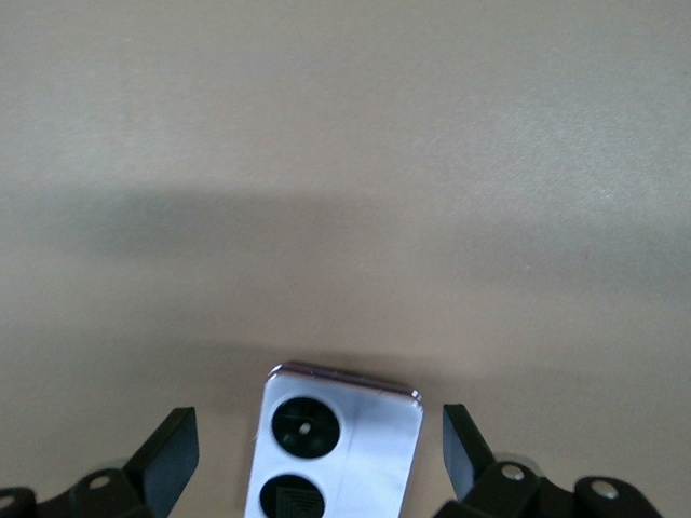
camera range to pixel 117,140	187 millimetres
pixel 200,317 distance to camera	198 millimetres
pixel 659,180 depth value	176 millimetres
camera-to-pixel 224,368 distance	202 millimetres
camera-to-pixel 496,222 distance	183 millimetres
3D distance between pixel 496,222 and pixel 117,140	174 millimetres
